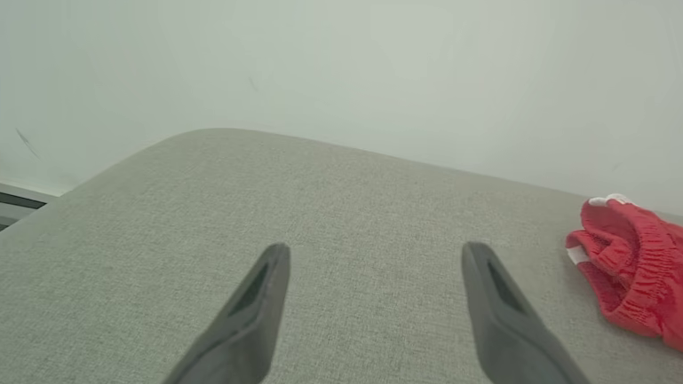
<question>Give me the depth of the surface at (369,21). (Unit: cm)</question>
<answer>approximately 64 cm</answer>
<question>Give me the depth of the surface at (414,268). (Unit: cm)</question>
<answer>approximately 31 cm</answer>
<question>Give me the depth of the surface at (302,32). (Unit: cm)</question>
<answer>approximately 67 cm</answer>
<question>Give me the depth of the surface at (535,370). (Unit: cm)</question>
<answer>approximately 7 cm</answer>
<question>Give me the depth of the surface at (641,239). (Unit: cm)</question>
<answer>approximately 27 cm</answer>
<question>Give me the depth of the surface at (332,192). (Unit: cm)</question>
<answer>approximately 41 cm</answer>
